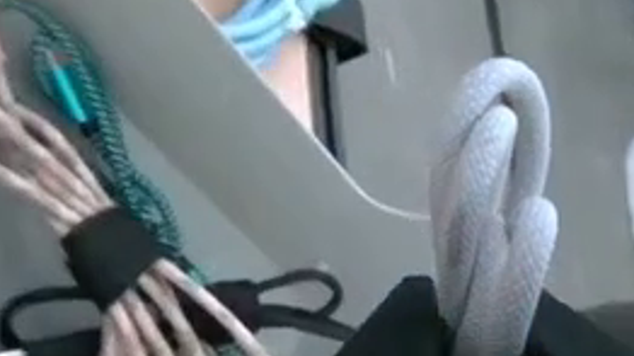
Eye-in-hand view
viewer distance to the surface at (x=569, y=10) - 292 cm.
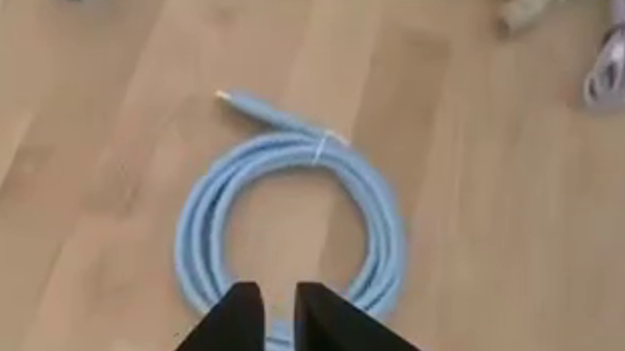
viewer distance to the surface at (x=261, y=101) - 39 cm.
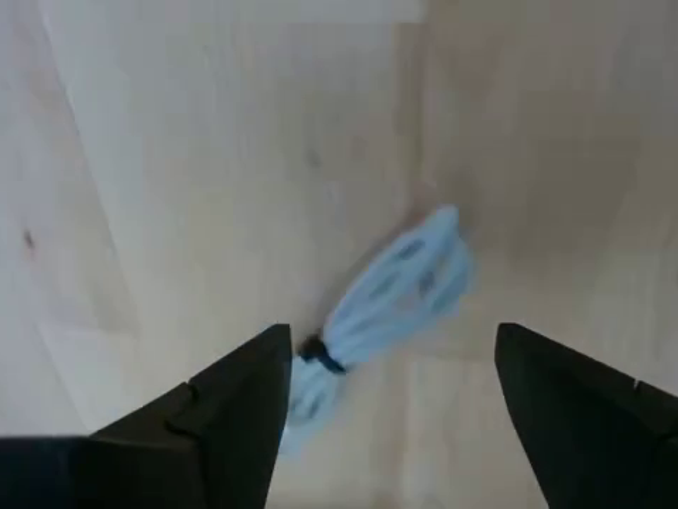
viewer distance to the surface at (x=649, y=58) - 9 cm.
